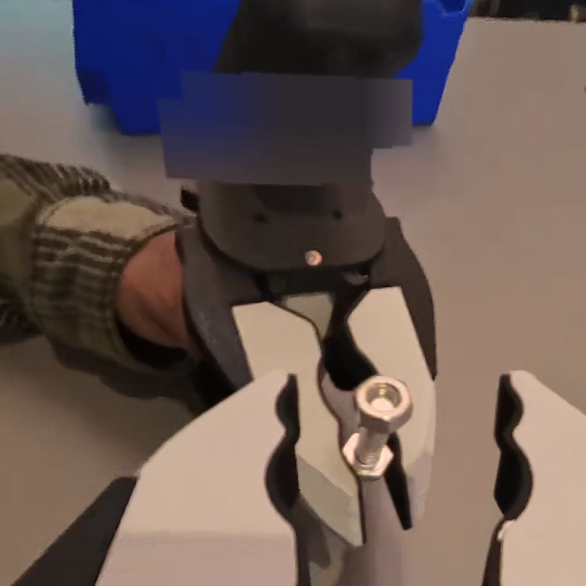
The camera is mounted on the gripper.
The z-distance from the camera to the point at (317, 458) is 18.1 cm.
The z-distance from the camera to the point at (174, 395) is 32.3 cm.
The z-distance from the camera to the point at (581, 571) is 6.3 cm.
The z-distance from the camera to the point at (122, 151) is 49.5 cm.
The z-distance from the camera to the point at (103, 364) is 34.2 cm.
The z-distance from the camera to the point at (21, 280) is 30.1 cm.
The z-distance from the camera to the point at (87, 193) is 31.6 cm.
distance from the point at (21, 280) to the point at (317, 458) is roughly 18.7 cm
